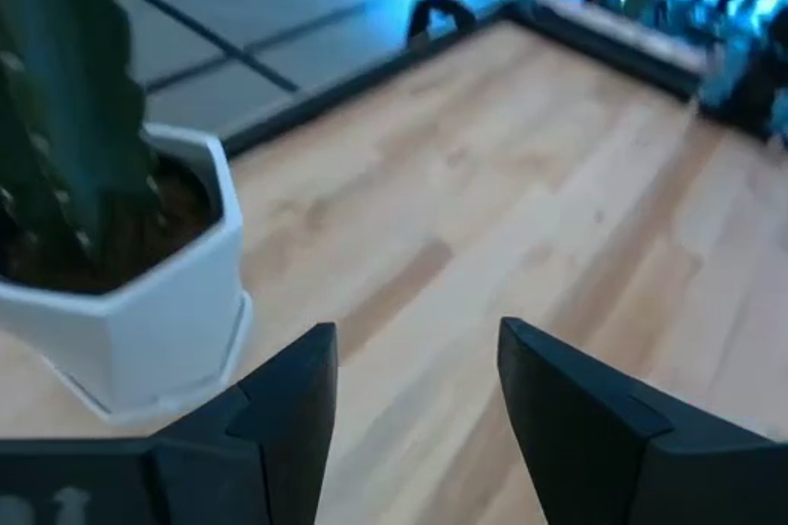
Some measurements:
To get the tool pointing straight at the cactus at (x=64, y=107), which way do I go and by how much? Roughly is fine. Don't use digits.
left by one hundred twenty-four millimetres, up by forty-five millimetres

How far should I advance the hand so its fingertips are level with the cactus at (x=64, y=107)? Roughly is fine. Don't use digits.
ninety-three millimetres

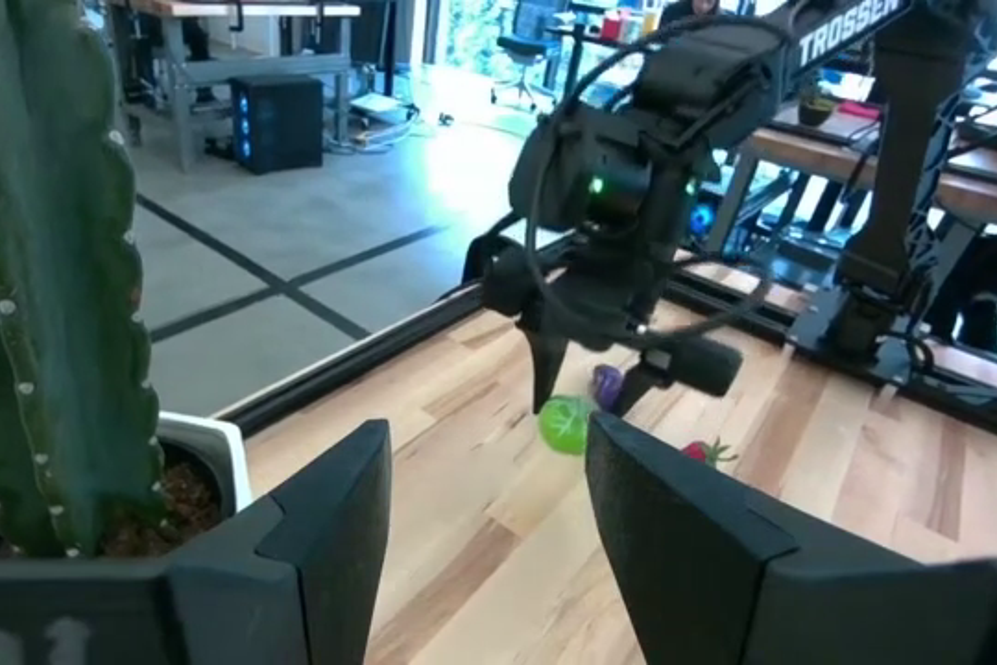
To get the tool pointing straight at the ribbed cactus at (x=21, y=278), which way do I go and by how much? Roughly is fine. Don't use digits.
left by one hundred thirty-two millimetres, up by twelve millimetres

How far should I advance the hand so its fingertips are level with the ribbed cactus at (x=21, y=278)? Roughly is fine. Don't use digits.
seventy-four millimetres

